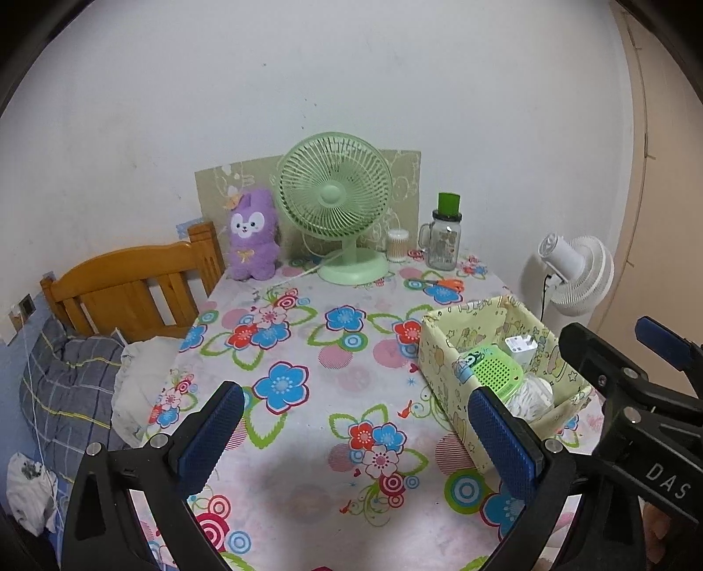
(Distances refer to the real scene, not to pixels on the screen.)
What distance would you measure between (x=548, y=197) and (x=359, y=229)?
28.08 inches

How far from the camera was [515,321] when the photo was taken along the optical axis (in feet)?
1.14

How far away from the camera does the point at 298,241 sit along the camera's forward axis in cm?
70.4

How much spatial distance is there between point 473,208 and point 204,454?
820 millimetres

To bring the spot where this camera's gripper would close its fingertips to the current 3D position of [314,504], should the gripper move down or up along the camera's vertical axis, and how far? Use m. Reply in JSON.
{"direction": "down", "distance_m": 0.173}

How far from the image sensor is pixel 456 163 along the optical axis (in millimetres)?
624

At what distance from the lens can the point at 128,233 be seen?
587 mm

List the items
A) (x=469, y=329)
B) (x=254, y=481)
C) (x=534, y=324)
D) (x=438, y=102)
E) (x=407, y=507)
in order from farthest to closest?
(x=438, y=102), (x=469, y=329), (x=534, y=324), (x=254, y=481), (x=407, y=507)

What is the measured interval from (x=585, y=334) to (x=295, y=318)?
0.46 m

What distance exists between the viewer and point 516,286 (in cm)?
87.8

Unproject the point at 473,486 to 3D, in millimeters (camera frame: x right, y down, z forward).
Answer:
(131, 198, 229)

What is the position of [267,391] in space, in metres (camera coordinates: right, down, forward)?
(-0.122, 0.120, 0.356)

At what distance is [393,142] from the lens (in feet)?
1.92

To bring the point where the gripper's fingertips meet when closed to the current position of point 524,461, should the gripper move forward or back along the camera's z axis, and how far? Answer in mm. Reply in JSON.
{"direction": "back", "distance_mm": 73}

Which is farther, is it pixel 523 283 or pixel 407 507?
pixel 523 283

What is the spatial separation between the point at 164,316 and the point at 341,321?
676 millimetres

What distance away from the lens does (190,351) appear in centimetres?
42.4

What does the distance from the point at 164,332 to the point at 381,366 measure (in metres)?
0.78

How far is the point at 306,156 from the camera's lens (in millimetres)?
411

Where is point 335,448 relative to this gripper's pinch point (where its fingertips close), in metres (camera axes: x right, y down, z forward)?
(-0.021, 0.130, 0.154)

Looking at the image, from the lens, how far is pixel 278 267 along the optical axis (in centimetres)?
67.9

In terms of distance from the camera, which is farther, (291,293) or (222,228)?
(222,228)

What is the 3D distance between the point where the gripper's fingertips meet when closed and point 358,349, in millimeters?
295

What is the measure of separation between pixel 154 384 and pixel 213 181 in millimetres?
506

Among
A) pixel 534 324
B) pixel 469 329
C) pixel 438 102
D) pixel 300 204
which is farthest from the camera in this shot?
pixel 438 102

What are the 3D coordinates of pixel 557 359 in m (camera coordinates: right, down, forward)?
(0.259, 0.067, 0.269)
